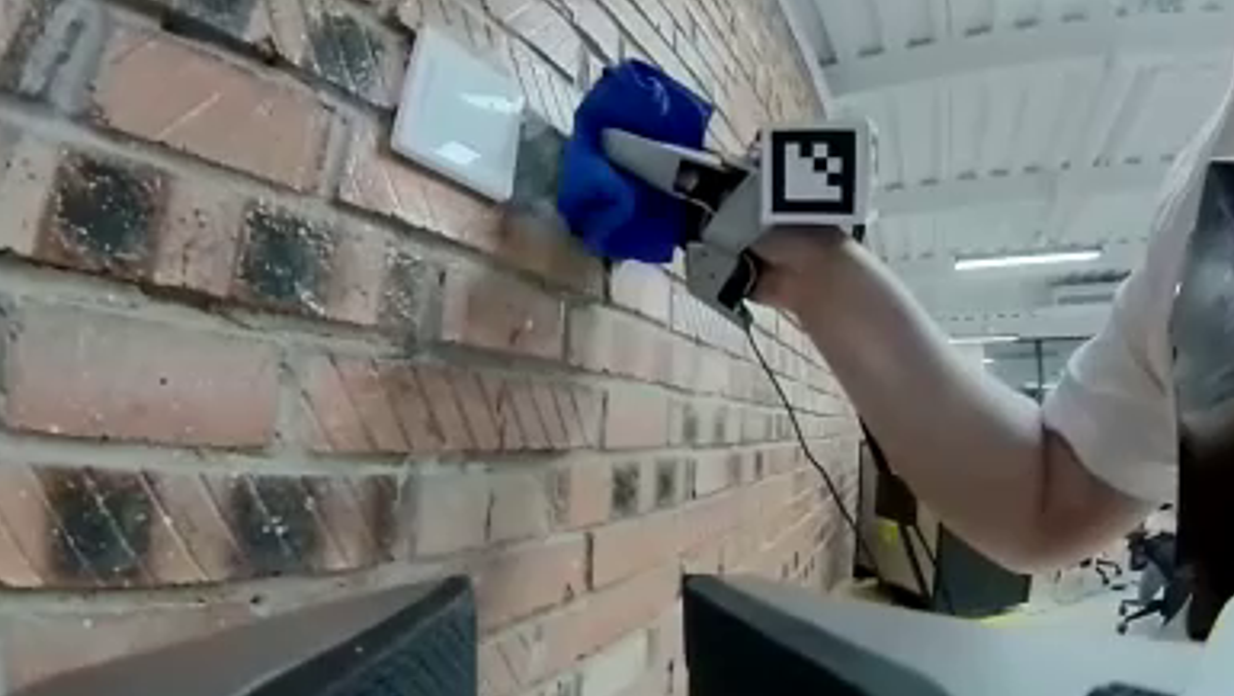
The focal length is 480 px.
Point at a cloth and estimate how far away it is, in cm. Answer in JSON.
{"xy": [626, 219], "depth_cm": 36.0}
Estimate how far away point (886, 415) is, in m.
0.319
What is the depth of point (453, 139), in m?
0.282
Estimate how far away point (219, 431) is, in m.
0.182
